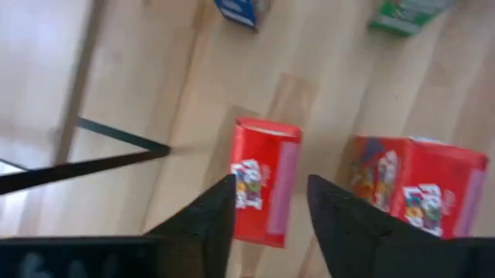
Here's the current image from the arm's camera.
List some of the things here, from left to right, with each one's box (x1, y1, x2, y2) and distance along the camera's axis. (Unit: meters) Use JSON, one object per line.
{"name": "red box", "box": [230, 118, 302, 247], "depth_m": 0.143}
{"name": "red box", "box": [350, 137, 488, 239], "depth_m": 0.131}
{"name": "green box", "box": [370, 0, 454, 36], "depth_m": 0.208}

